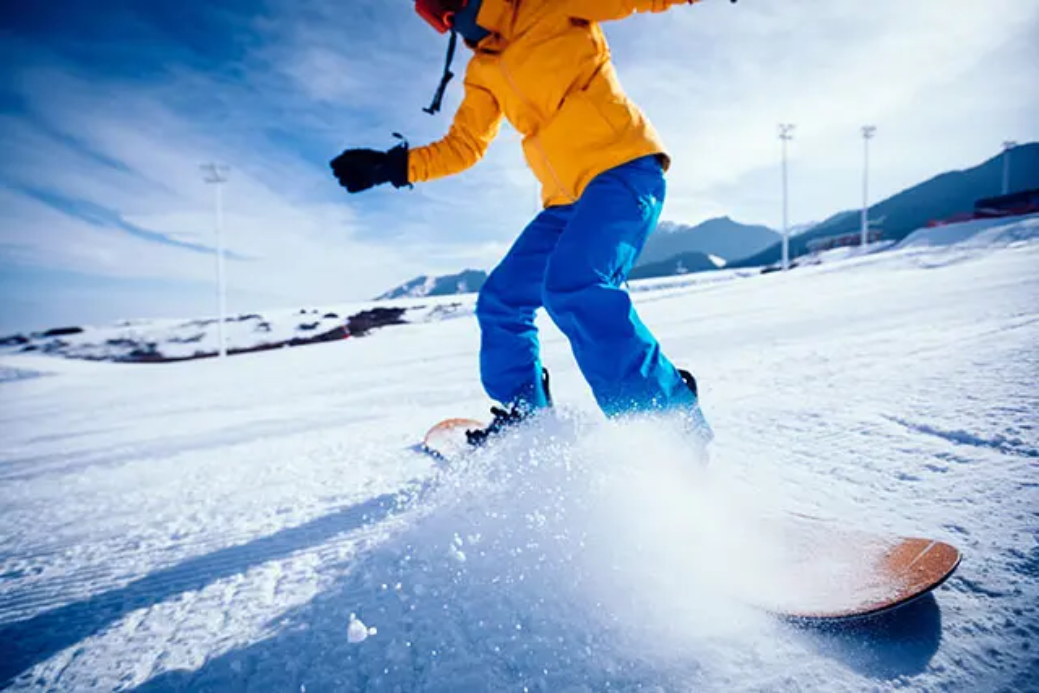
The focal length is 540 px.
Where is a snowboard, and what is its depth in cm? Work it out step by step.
Location: (796, 555)
Edge pixels: (426, 448), (932, 589)
Size in pixels = √((932 − 426)² + (589 − 448)²) = 525 px
Physical size ≈ 135.0 cm
Distance from the camera = focal length × physical size / size in pixels = 540 × 135.0 / 525 = 138.9 cm
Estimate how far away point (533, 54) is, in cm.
210.8
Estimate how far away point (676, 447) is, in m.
1.873
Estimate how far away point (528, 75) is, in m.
2.149
